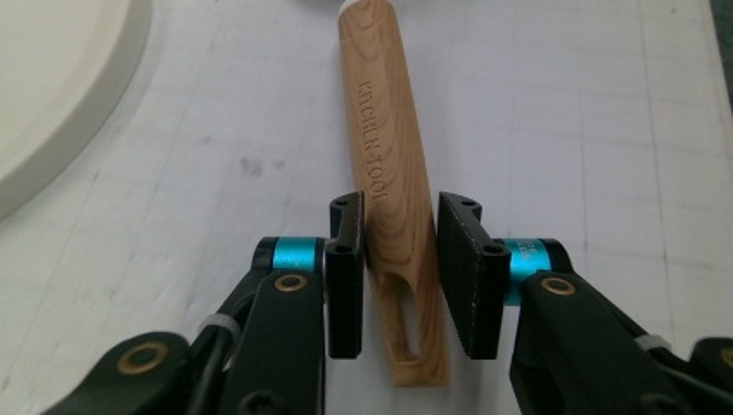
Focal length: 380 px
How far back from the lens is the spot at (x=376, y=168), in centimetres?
9.6 cm
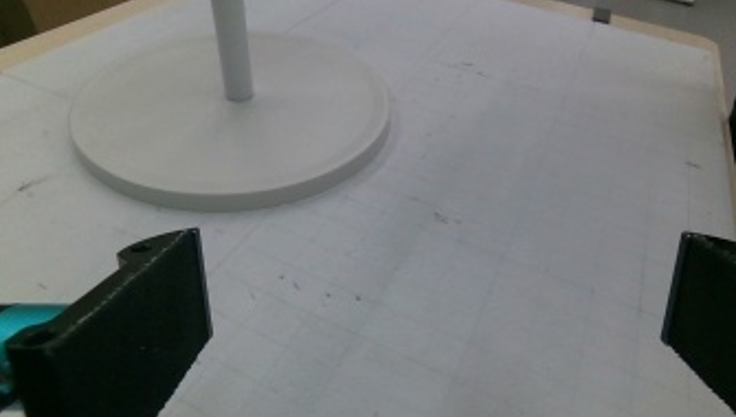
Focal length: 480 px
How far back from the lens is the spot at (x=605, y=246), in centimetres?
26.7 cm
